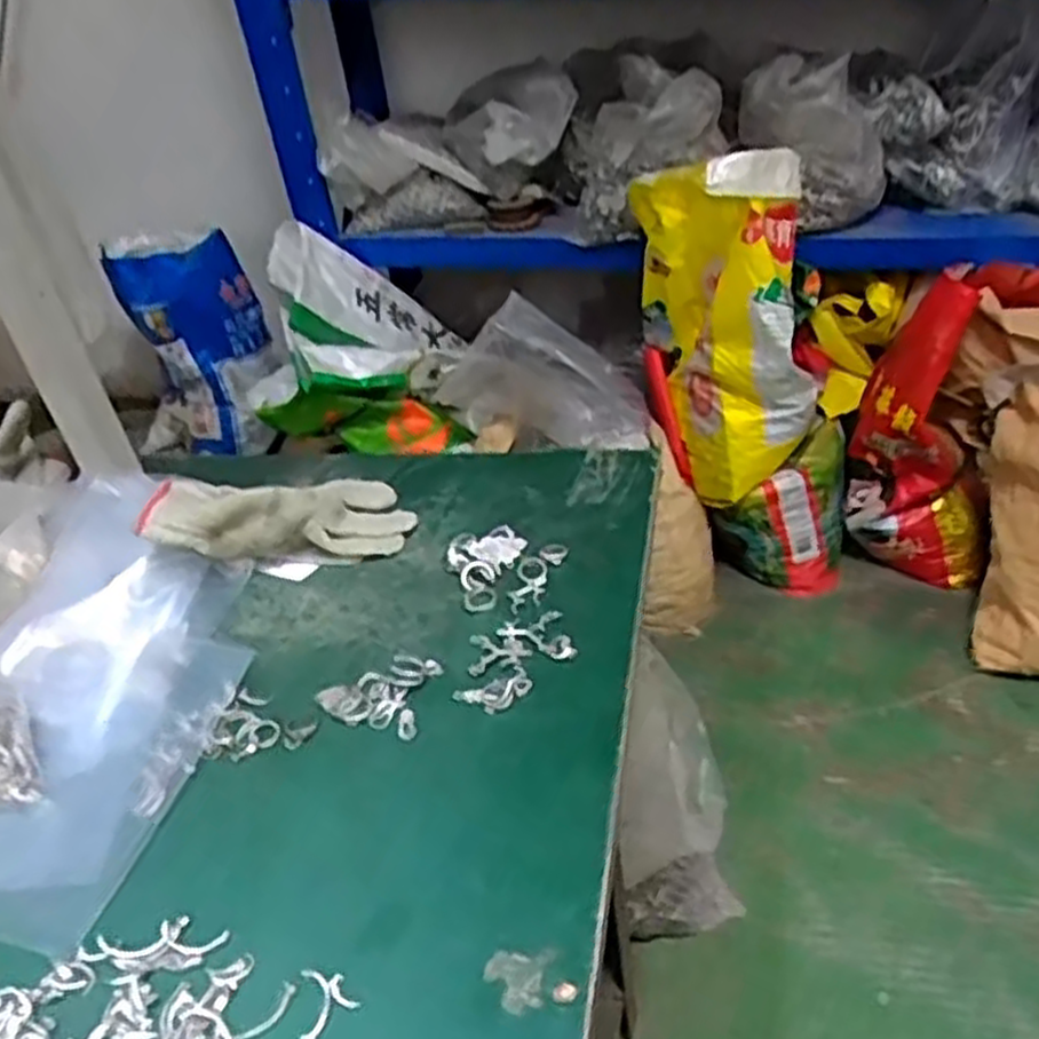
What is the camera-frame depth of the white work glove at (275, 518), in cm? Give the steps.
Edges: (137, 518), (418, 521)
Real span across the view ≈ 21.3 cm
Span in pixels = √((418 − 137)² + (521 − 518)²) = 281 px
Focal length ≈ 910 px
Depth = focal length × real span ÷ span in pixels = 910 × 21.3 ÷ 281 = 69.0 cm
